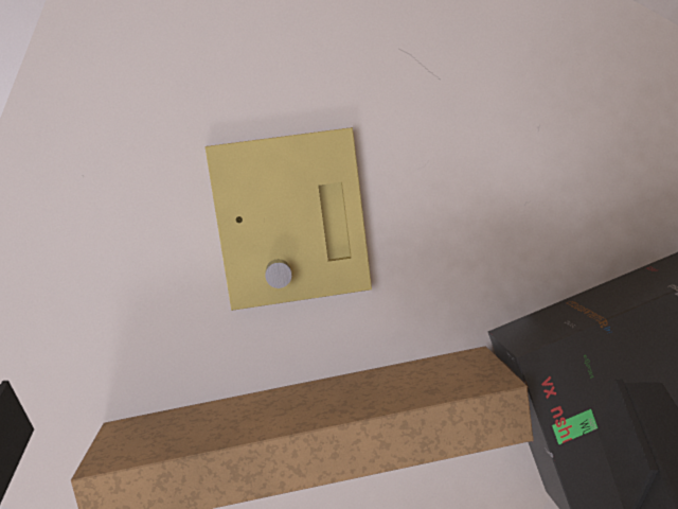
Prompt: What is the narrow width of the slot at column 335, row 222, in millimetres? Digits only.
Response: 14

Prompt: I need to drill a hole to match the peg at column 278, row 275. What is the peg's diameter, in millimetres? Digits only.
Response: 15

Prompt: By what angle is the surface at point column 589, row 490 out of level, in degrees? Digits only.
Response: 0

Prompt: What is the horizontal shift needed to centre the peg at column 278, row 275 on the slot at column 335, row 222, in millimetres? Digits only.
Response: 44

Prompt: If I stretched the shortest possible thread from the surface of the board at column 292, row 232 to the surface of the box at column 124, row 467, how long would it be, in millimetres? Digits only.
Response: 52

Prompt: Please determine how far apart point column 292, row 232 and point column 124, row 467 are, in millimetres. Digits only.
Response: 155

